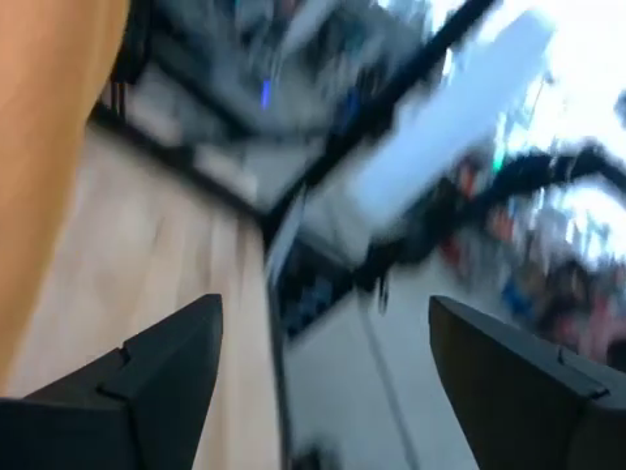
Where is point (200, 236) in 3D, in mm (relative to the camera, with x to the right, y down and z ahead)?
(-157, 3, 579)

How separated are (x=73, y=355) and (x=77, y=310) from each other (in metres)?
0.046

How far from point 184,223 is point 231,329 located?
0.169 m

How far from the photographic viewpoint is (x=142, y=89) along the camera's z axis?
735 millimetres

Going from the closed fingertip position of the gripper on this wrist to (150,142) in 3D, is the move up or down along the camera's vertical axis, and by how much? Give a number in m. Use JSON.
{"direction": "up", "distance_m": 0.158}

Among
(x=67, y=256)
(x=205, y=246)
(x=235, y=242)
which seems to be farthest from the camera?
(x=235, y=242)

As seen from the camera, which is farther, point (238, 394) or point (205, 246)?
point (205, 246)

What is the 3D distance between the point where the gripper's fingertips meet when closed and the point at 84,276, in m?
0.356

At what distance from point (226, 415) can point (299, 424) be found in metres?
0.099

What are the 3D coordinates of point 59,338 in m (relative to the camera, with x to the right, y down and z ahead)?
(-0.206, 0.084, 0.328)

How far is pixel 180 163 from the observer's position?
646mm

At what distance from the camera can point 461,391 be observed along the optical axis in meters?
0.092

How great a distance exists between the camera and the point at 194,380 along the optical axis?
0.274 ft

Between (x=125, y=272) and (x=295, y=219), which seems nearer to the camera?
(x=125, y=272)

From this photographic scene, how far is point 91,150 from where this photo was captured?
533 mm

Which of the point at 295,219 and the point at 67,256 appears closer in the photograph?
the point at 67,256

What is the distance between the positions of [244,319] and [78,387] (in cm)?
47.4

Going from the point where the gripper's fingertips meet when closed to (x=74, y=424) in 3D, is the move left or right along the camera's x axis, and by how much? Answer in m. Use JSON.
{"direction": "left", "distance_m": 0.030}

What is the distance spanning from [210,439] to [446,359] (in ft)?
1.094

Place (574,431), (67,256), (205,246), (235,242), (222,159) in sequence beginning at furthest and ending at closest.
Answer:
(222,159), (235,242), (205,246), (67,256), (574,431)

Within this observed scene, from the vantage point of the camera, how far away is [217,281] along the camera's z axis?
0.537 meters

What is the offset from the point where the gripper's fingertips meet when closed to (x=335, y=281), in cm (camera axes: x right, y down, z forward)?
(3.9, 6.9, 70.6)

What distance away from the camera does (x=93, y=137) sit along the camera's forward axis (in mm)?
551

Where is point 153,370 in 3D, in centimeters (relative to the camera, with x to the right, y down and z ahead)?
(-2.5, 2.1, 6.5)

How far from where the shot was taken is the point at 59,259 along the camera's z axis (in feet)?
1.249

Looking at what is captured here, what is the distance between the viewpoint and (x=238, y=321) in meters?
0.510

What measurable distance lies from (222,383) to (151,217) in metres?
0.234
